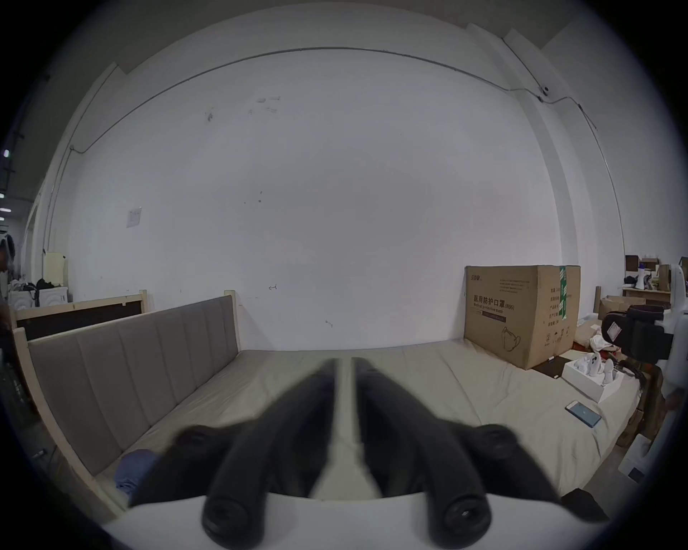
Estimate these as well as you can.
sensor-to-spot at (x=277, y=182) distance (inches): 45.4
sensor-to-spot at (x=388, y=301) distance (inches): 47.4
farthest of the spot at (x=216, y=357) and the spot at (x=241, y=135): spot at (x=241, y=135)
